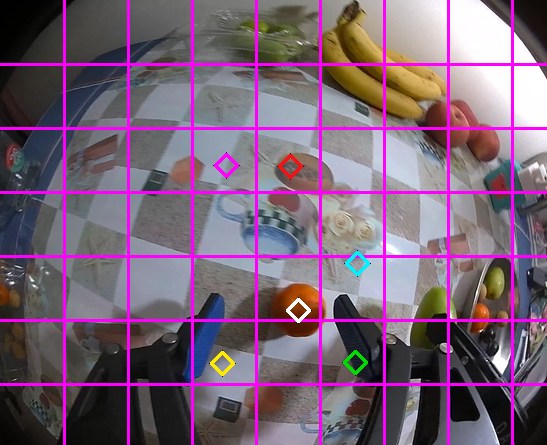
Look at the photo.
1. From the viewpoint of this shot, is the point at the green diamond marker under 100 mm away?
yes
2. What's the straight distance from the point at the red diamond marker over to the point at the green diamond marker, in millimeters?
about 155 mm
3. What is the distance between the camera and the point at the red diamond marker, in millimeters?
about 175 mm
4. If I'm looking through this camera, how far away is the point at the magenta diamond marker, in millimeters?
about 168 mm
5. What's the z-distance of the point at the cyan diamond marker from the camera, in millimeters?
about 165 mm
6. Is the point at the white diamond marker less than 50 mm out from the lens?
no
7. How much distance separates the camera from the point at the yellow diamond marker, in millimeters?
about 136 mm
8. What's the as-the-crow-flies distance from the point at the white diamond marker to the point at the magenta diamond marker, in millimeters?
about 129 mm
